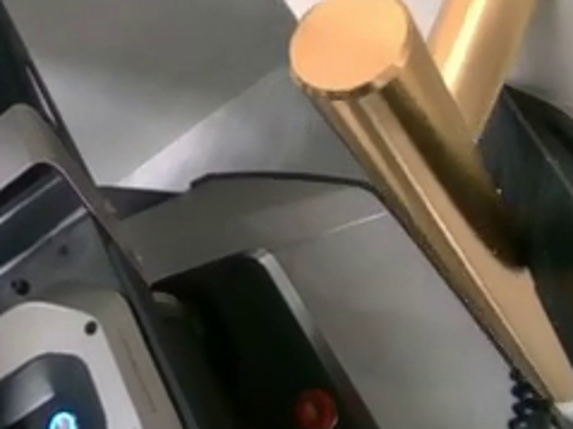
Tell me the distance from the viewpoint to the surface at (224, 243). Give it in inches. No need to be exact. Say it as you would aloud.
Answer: Twenty inches
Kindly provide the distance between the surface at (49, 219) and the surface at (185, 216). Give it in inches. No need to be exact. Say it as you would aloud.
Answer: Eight inches
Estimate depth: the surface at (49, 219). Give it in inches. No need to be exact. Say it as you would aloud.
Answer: Thirteen inches
